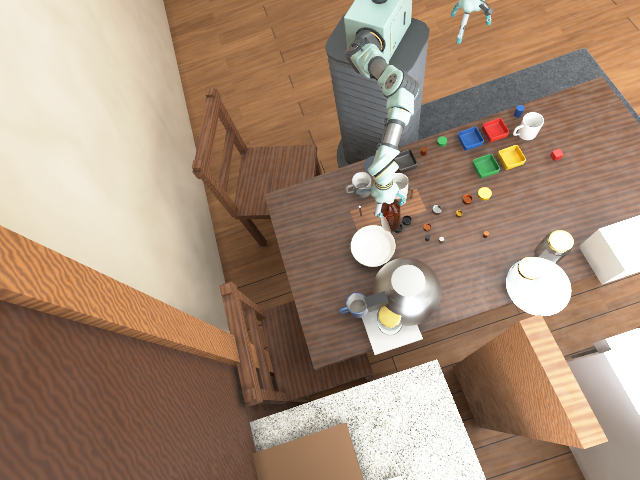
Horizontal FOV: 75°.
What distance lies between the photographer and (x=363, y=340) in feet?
5.593

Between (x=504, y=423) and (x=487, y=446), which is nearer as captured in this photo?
(x=504, y=423)

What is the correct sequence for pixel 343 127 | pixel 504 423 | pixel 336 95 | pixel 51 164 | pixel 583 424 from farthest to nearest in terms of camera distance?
pixel 343 127 > pixel 336 95 > pixel 504 423 > pixel 51 164 > pixel 583 424

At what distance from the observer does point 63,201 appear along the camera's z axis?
4.216ft

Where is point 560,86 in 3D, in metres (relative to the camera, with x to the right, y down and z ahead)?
(1.627, -1.038, 2.840)

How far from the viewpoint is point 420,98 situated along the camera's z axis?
211.2 centimetres

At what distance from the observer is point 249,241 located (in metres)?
2.791

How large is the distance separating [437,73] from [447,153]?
4.567 feet

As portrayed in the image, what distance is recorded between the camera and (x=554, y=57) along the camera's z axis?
2.960m

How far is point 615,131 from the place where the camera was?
1.874m

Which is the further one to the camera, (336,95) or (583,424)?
(336,95)

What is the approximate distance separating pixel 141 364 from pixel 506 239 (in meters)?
1.475

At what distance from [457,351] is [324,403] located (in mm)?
1142

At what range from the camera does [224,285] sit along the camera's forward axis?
1616 millimetres

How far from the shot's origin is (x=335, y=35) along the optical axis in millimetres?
1845

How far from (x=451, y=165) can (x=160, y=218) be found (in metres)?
1.389

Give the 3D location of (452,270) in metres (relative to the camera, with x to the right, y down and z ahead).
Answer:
(0.554, 0.127, 1.755)

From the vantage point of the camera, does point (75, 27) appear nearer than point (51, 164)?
No

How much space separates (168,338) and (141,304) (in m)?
0.125

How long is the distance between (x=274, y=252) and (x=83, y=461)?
2.086 m

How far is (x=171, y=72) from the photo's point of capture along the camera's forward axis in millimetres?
3209

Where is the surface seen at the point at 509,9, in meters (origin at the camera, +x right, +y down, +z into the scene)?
(1.436, -1.746, 3.181)

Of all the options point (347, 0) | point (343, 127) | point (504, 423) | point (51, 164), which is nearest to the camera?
point (51, 164)
